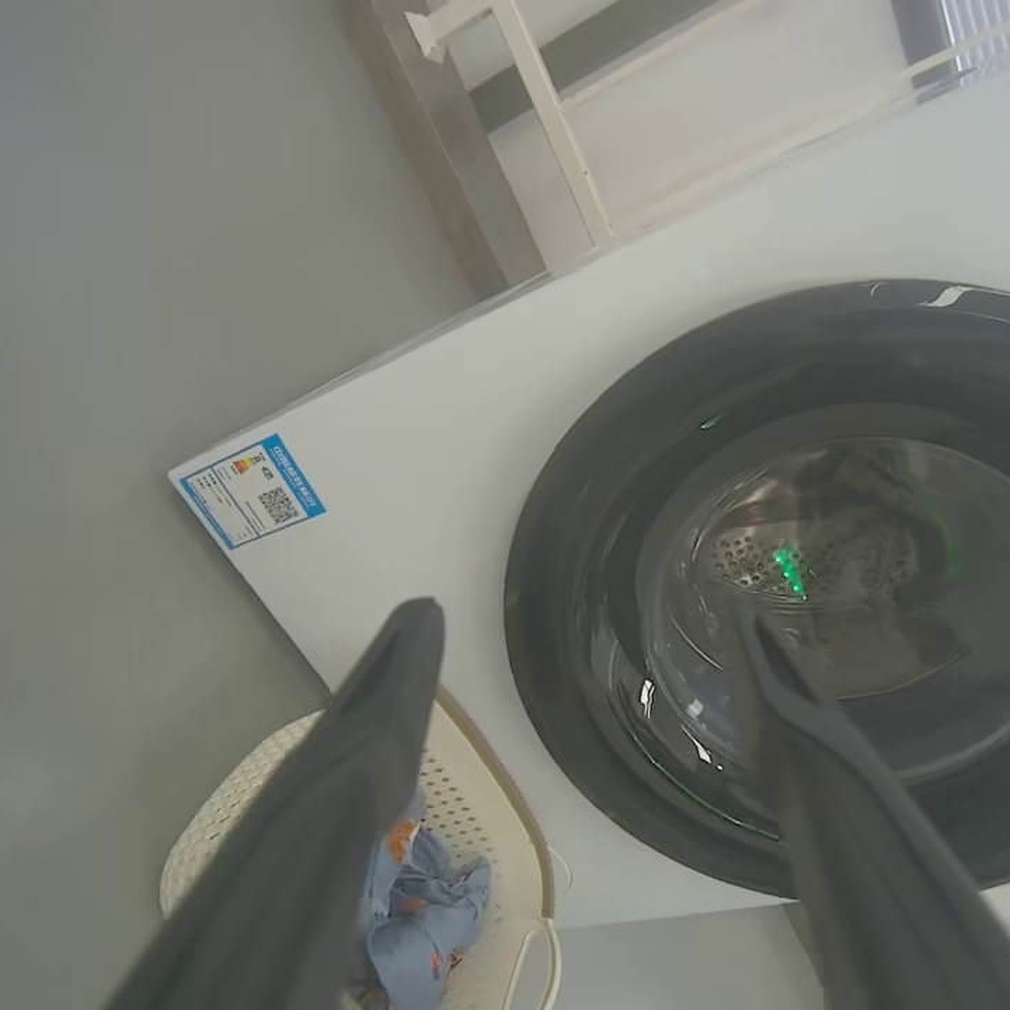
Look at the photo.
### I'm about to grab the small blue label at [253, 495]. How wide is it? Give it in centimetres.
The width across the small blue label at [253, 495] works out to 6.8 centimetres.

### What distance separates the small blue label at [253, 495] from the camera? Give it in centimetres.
The depth of the small blue label at [253, 495] is 53.7 centimetres.

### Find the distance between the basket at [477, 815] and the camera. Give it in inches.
Along the camera's viewing axis, the basket at [477, 815] is 25.3 inches out.

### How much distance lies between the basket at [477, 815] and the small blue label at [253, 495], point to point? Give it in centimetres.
Measured in 3D, the distance from the basket at [477, 815] to the small blue label at [253, 495] is 34.9 centimetres.

